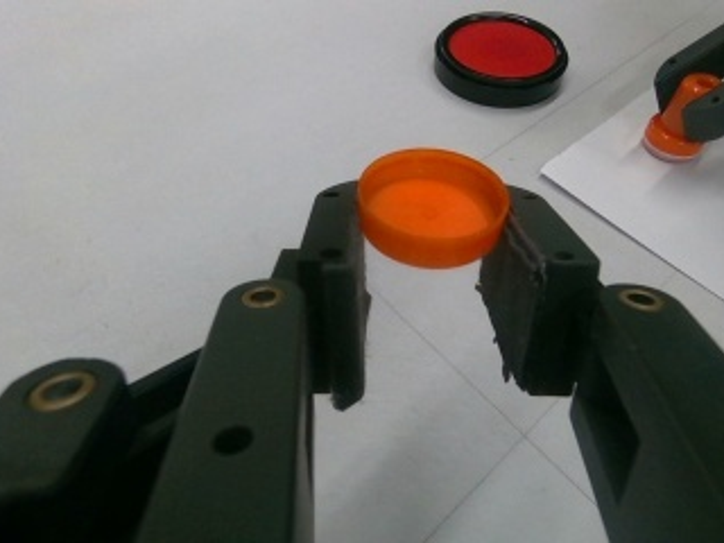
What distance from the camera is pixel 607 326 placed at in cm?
7.3

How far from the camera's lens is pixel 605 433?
7.4cm

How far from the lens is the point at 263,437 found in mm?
54

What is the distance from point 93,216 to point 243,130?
0.075 metres

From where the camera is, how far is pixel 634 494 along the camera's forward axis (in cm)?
6.1

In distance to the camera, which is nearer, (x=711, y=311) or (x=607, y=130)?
(x=711, y=311)

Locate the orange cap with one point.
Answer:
(433, 207)

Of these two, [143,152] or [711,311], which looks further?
[143,152]

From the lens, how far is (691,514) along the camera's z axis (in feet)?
0.161

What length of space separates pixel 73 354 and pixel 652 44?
0.328 metres

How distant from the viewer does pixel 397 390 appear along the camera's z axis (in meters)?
0.159

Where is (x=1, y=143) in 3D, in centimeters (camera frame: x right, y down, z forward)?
(-16.3, -5.8, 23.1)

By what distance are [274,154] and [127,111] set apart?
3.14 inches

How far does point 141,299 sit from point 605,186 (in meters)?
0.194

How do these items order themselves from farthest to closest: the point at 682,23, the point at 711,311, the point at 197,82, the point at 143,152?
the point at 682,23, the point at 197,82, the point at 143,152, the point at 711,311

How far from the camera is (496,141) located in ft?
0.746

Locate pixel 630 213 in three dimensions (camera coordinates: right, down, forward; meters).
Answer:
(0.113, -0.024, 0.199)

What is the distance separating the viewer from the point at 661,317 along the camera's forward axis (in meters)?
0.072
